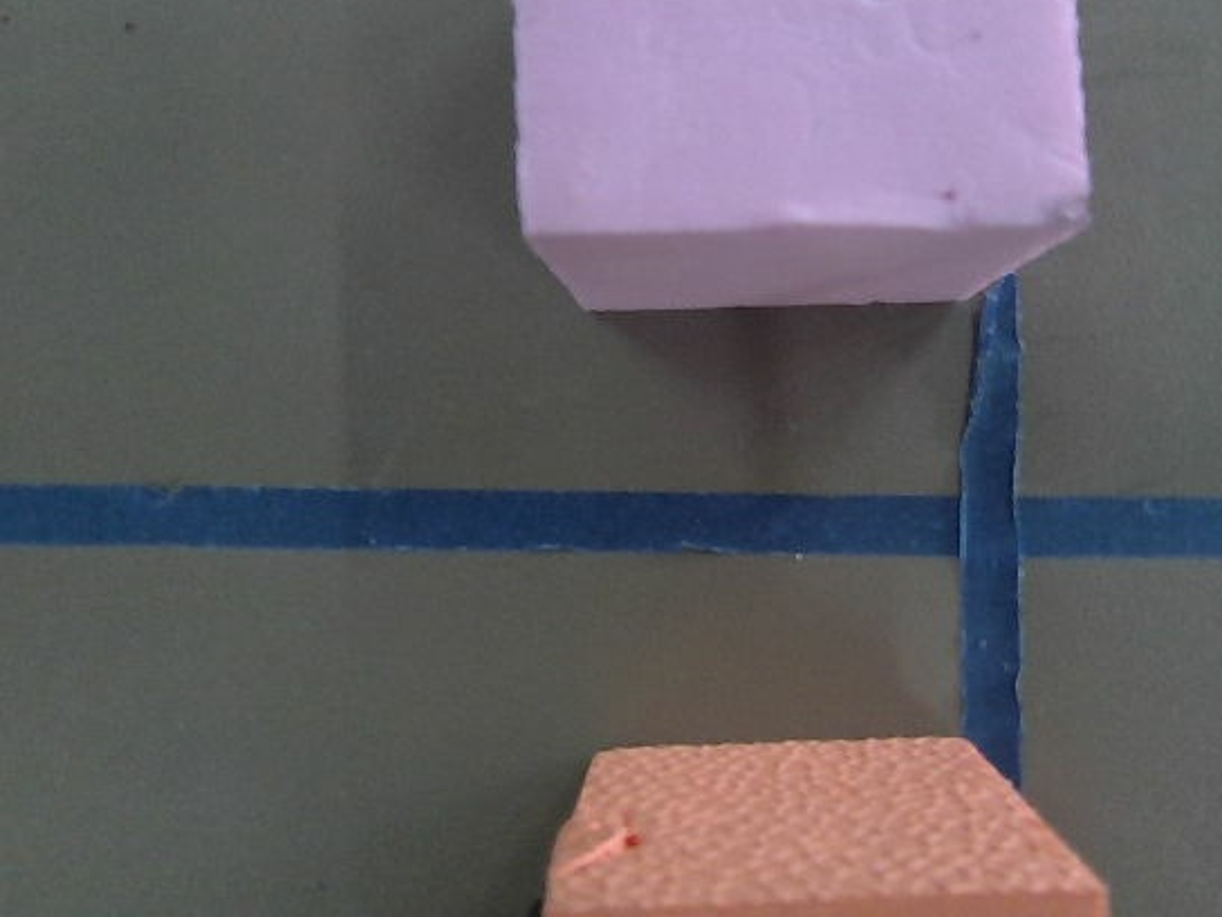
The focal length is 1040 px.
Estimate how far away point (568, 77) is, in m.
0.11
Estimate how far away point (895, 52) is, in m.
0.12
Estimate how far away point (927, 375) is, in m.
0.17
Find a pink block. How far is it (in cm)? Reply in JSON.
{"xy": [785, 41], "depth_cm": 11.4}
